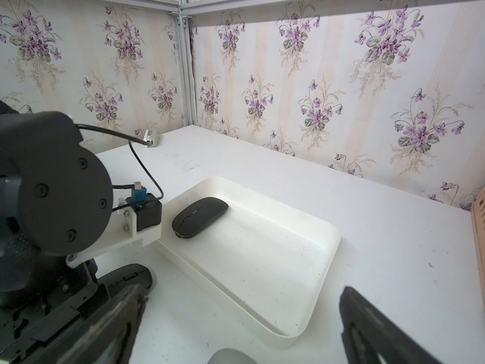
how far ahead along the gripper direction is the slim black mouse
23.7 cm
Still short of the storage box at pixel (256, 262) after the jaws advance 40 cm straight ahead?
no
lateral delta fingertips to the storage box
right 3.3 cm
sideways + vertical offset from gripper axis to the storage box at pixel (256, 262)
right 3.3 cm, then down 15.4 cm
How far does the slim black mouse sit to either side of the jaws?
left 6.3 cm
